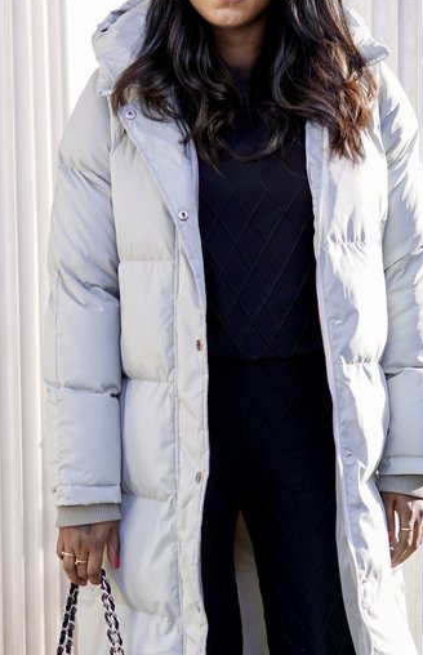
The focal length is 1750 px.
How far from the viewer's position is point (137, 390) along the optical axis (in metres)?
3.07

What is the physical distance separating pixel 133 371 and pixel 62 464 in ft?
0.68

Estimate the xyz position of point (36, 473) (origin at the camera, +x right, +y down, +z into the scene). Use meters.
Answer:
(-0.46, 0.39, 4.60)

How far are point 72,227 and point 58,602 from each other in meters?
1.85

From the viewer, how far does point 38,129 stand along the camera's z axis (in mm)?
4575

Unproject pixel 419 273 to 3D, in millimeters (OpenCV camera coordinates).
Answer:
(382, -98, 3197)

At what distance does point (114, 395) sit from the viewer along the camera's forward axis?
122 inches

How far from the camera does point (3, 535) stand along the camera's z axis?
4586 millimetres

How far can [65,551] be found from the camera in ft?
10.2

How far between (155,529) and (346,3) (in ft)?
3.54

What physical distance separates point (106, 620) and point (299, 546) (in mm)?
376

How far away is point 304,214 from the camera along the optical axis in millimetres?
3034

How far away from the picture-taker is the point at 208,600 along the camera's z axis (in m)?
3.06

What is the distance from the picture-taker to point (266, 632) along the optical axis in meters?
3.22

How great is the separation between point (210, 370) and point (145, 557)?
0.35m

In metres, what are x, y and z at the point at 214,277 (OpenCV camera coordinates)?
(0.01, -0.09, 3.02)

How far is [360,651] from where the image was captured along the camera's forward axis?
3.06 meters

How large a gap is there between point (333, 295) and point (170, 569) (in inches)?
21.8
